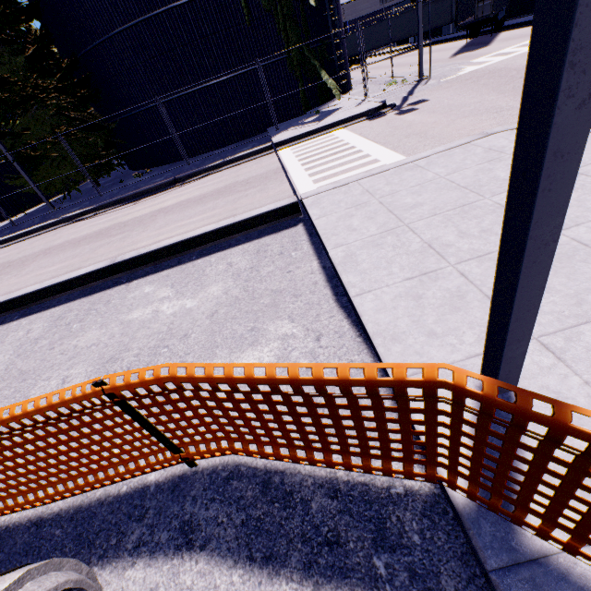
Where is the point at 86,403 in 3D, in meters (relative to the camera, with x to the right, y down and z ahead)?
(-2.63, 1.35, 3.71)

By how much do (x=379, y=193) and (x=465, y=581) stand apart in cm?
541

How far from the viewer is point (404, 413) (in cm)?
160

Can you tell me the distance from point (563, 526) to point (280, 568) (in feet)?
5.38

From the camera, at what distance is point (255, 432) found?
220cm

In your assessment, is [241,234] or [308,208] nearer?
[308,208]

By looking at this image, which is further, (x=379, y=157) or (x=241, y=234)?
(x=379, y=157)

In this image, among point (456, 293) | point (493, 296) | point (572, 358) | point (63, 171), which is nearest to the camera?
point (493, 296)

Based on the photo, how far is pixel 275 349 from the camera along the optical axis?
11.5 ft

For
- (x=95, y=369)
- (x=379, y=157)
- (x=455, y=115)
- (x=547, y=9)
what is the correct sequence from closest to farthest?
(x=547, y=9) < (x=95, y=369) < (x=379, y=157) < (x=455, y=115)

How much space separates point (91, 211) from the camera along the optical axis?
13328 mm

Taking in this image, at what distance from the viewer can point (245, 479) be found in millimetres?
2432

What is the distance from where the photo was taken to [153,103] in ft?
52.4

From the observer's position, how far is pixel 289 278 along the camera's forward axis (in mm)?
5133

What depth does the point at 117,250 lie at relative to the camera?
27.5 ft

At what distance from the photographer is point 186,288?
5.92 m

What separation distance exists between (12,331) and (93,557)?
667 cm

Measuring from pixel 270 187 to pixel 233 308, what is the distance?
5342 mm

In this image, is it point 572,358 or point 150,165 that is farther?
point 150,165

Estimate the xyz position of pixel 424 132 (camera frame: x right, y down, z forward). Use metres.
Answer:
(3.82, -4.84, 8.77)

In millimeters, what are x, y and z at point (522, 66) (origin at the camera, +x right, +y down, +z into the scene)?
(9044, -9118, 11789)

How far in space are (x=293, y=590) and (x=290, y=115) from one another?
64.6 ft

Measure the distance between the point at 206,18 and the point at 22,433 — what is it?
1845cm
